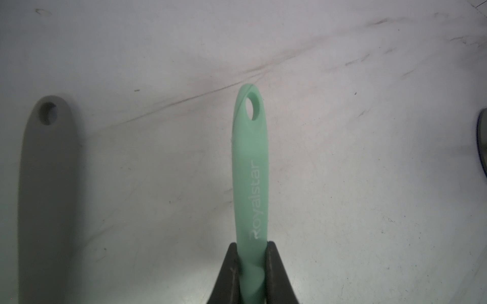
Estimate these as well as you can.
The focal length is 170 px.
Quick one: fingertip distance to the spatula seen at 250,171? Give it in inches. Approx. 1.9 inches.
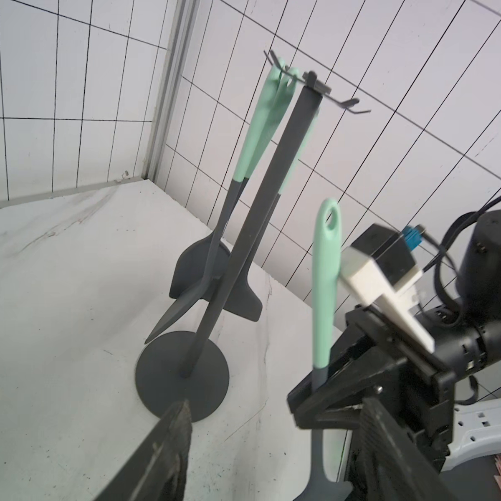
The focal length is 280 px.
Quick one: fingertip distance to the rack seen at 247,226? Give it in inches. Approx. 8.2 inches.
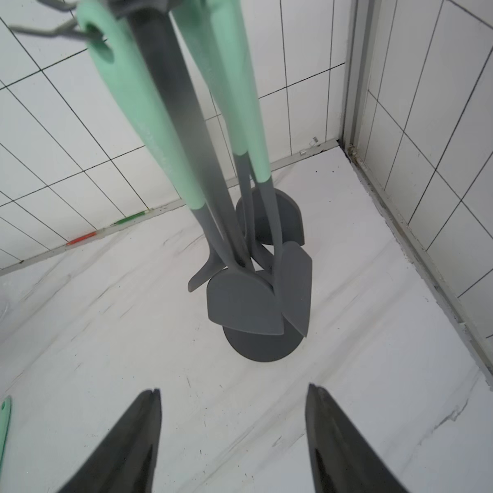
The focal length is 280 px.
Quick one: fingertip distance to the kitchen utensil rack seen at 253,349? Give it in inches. Approx. 13.5 inches.
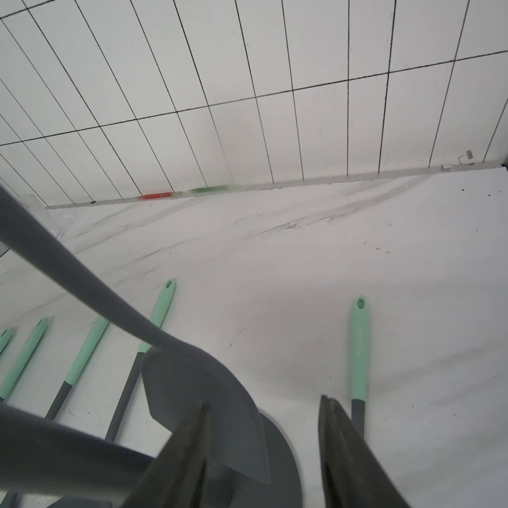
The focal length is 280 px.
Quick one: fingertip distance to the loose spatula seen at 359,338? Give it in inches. Approx. 9.4 inches.
